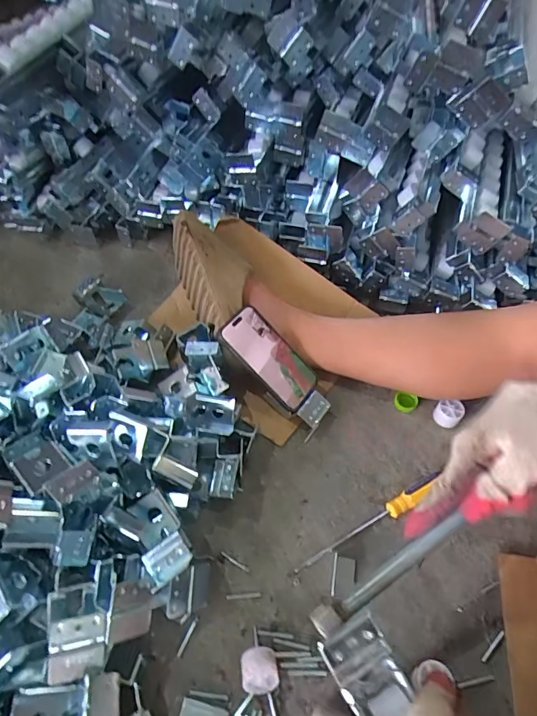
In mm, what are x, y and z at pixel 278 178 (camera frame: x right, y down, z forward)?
(17, -306, 749)

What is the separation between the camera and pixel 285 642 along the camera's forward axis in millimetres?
457

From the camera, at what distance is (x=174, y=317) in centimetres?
73.0

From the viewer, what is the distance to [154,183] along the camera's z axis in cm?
82.0

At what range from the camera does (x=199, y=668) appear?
44.8cm

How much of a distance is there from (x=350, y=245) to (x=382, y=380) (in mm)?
243

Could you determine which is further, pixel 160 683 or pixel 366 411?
pixel 366 411

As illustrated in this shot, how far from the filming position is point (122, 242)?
846mm

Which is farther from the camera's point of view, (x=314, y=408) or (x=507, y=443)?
(x=314, y=408)

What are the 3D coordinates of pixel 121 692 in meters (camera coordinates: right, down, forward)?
(-0.132, 0.300, 0.394)

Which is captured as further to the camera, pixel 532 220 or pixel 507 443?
pixel 532 220

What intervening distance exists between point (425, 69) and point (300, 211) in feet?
0.881

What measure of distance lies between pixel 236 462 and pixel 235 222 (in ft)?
1.212

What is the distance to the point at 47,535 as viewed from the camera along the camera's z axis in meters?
0.443

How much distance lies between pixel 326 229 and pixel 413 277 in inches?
5.94

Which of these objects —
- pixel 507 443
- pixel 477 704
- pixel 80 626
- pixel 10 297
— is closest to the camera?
pixel 507 443

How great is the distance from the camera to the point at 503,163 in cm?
67.7

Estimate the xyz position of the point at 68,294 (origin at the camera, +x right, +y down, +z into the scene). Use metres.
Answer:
(-0.346, -0.110, 0.761)

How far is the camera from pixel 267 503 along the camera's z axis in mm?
544

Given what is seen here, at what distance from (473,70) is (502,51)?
55mm

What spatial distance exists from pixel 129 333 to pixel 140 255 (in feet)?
0.793

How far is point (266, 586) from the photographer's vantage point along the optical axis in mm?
489

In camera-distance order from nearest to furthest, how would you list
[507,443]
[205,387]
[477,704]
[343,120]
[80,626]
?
[507,443]
[80,626]
[477,704]
[205,387]
[343,120]
